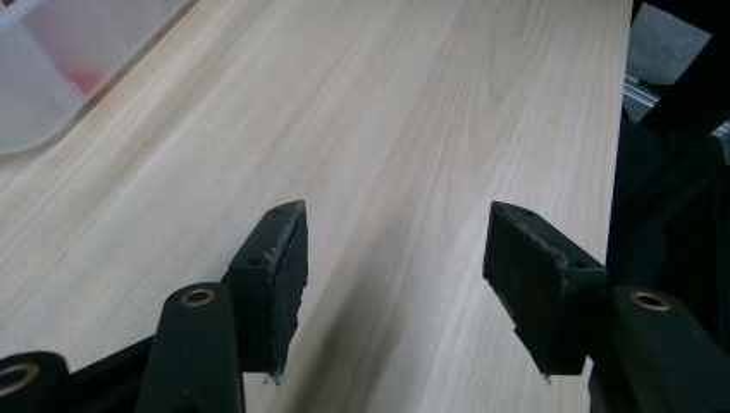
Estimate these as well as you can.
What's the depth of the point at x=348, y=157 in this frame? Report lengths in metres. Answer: About 0.159 m
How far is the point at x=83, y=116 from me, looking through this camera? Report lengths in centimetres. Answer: About 14.4 cm
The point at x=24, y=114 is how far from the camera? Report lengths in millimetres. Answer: About 117 mm
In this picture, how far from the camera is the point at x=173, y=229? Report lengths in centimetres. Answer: About 13.3 cm
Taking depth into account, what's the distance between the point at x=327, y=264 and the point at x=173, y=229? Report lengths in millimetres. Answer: About 57 mm
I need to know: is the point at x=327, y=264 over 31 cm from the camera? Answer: No
